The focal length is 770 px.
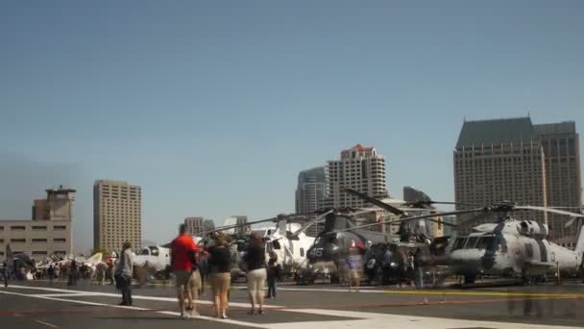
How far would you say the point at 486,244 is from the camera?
30.6m

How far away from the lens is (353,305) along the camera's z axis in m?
19.8

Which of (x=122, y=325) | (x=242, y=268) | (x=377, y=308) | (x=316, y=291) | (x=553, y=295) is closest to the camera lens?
(x=122, y=325)

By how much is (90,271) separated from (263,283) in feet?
194

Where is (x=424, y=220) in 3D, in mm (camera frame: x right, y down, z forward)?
(6902, 2937, 40125)

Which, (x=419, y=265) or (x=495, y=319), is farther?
(x=419, y=265)

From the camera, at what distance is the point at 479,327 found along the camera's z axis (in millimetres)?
13227

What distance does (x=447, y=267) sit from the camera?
31203 millimetres

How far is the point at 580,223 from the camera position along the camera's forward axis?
38500 mm

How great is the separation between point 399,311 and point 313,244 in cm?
2202

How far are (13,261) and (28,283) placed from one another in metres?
15.4

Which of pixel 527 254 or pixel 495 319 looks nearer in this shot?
pixel 495 319

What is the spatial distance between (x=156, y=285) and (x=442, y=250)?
15.0 m

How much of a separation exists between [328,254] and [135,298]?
15.2 metres

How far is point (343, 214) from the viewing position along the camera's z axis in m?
40.6

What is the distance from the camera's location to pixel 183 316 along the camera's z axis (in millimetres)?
16094

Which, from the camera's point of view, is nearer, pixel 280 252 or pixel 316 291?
pixel 316 291

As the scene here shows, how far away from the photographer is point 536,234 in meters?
32.5

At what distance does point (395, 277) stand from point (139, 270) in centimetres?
1686

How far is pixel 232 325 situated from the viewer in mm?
14297

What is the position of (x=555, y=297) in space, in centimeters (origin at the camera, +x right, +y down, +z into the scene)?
(724, 365, 2108)

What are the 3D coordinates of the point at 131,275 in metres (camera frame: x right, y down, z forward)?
(-4.39, 3.03, 20.97)

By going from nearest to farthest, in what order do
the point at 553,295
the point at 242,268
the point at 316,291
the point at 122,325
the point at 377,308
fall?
the point at 122,325
the point at 377,308
the point at 553,295
the point at 316,291
the point at 242,268
